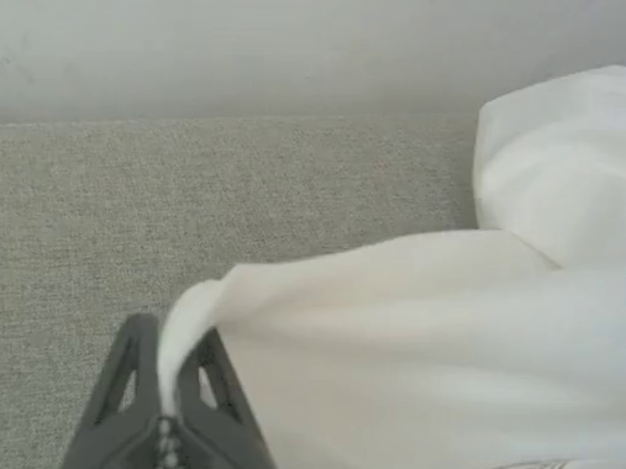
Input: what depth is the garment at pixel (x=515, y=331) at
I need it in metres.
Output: Roughly 0.201 metres from the viewpoint.
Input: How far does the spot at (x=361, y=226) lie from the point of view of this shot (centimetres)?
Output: About 24.9 centimetres.
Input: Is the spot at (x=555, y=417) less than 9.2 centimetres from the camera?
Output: no
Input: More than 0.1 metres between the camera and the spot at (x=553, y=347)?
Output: yes
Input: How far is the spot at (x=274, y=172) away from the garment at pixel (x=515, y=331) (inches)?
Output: 4.3 inches or so.
